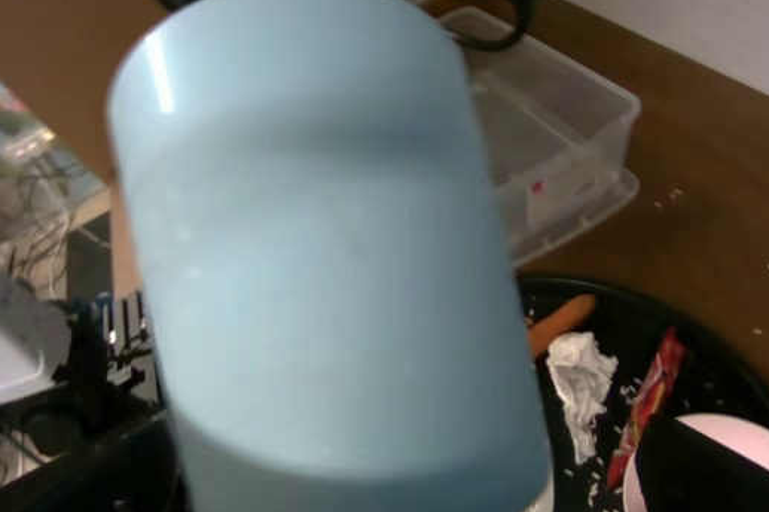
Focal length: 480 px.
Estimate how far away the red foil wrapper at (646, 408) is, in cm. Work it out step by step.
Real size: about 13.0 cm
Endpoints: (610, 486), (678, 342)
Apparent size = sqrt((678 - 610)^2 + (486 - 342)^2) = 159 px
Depth = focal length * real size / apparent size = 480 * 13.0 / 159 = 39.2 cm
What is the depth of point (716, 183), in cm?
49.2
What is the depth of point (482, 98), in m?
0.672
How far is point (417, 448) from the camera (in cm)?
7.2
